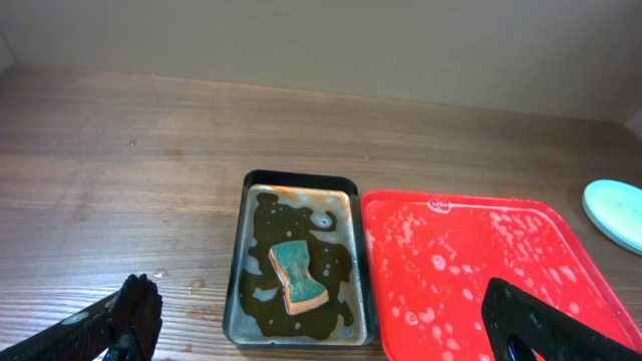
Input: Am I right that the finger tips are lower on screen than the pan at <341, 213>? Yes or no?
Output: yes
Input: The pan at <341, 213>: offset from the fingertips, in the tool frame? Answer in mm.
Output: 32 millimetres to the right; 214 millimetres down; 392 millimetres forward
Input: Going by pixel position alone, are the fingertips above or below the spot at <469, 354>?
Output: above
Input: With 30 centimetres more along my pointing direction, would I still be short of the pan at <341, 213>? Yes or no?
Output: yes
